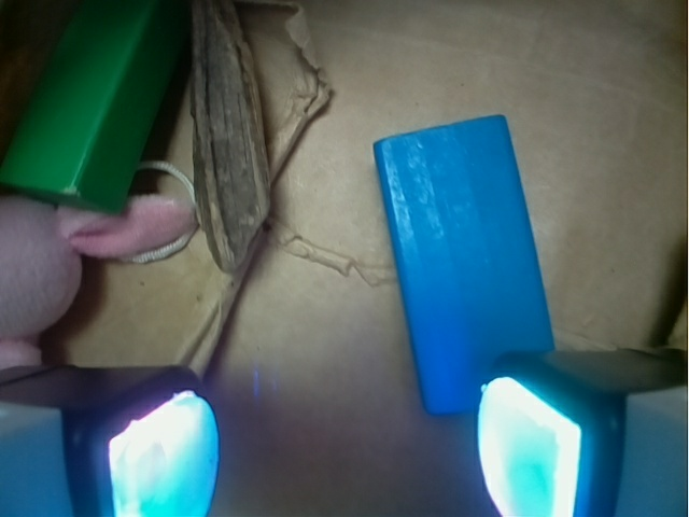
Prompt: Left or right: which direction should I push the green block seen at (80, 139) to widen its gap from the photo's centre line?
(A) right
(B) left
Response: B

Prompt: Held up as a printed transparency and seen from its reverse side, which side of the blue block seen at (453, 196) would the green block seen at (80, 139) be on, right or left?
(A) right
(B) left
Response: A

